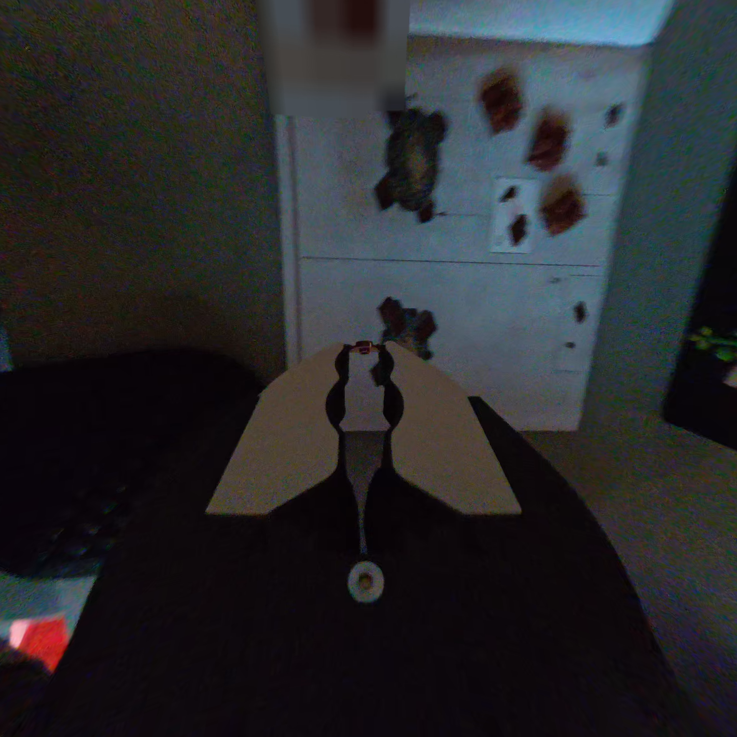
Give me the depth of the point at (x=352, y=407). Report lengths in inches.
7.2 inches
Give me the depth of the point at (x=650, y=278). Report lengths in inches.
6.8 inches
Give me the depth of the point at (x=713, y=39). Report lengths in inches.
5.9 inches
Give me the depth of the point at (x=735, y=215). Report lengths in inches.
6.3 inches
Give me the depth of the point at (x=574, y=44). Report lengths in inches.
5.8 inches
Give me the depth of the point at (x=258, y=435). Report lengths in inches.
3.2 inches
